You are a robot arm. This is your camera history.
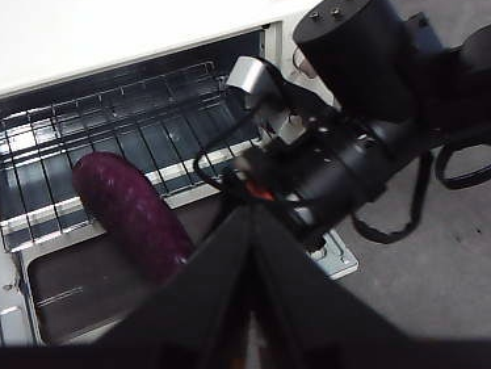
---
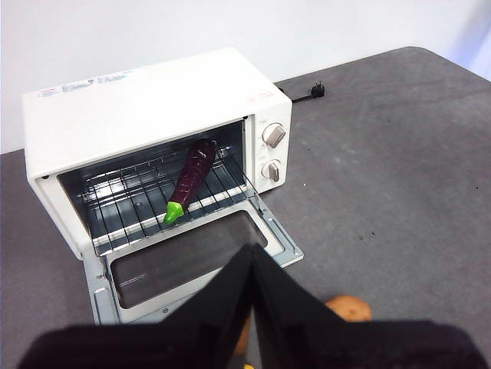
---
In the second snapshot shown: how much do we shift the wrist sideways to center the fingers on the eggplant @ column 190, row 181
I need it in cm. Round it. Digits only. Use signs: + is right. -9
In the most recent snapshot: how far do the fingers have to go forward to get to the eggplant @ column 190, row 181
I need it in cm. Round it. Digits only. 39
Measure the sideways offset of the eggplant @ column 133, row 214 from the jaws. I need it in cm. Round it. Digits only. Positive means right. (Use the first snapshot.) -9
